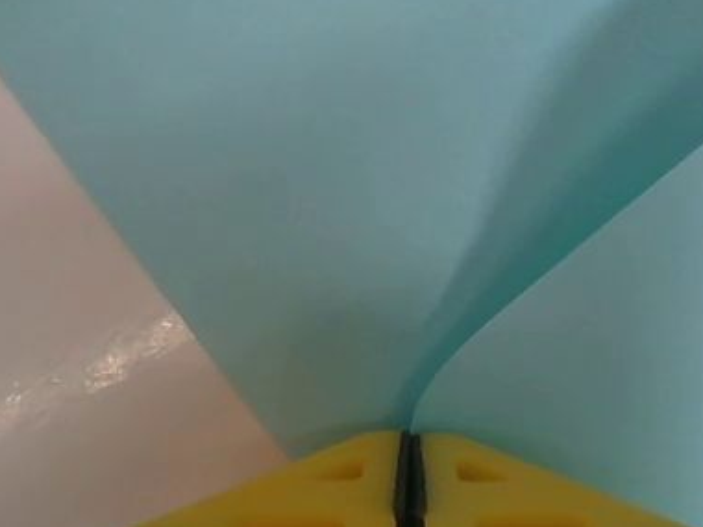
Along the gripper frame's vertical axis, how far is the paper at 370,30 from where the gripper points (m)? The gripper should go 0.050 m up.
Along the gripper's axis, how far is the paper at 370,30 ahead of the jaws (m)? The paper at 370,30 is 0.025 m ahead.
